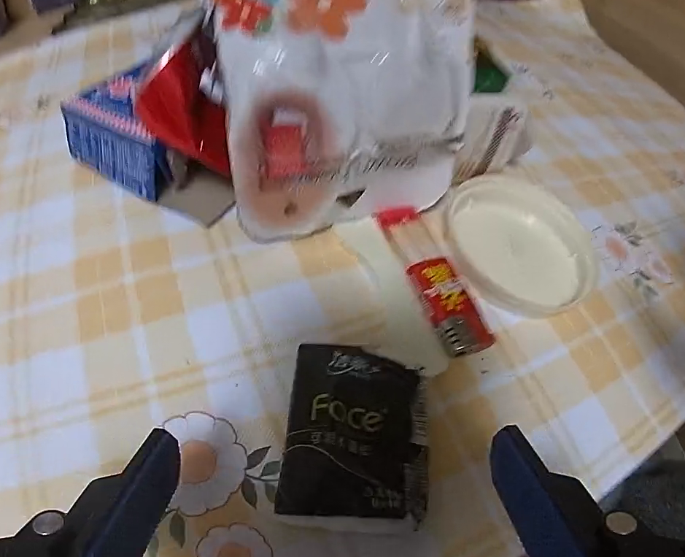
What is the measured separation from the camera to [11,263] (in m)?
0.186

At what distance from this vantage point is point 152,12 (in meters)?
0.407

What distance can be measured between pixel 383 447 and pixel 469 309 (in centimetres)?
8.0

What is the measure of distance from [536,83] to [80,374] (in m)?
0.449

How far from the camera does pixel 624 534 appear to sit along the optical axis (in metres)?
0.060

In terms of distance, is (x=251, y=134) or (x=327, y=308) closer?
(x=251, y=134)

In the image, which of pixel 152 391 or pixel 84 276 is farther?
pixel 84 276

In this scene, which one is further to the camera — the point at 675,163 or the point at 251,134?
the point at 675,163

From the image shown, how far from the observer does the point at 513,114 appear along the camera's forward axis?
20.9 cm

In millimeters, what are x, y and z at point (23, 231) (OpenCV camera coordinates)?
(-173, -29, 200)

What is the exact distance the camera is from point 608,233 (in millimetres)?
259

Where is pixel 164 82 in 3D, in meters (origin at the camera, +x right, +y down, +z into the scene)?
(-0.076, -0.086, 0.171)

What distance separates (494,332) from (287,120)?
0.428 feet

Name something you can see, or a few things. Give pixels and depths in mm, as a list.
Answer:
- blue carton [112, 138]: 207 mm
- white round lid [521, 244]: 237 mm
- small red bottle [448, 302]: 194 mm
- black tissue pack [353, 444]: 138 mm
- flowered paper-roll pack [335, 43]: 161 mm

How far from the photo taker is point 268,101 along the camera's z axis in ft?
0.537

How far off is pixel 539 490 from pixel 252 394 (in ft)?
0.377

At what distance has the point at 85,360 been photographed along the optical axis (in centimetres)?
16.3

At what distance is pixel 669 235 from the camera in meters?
0.276
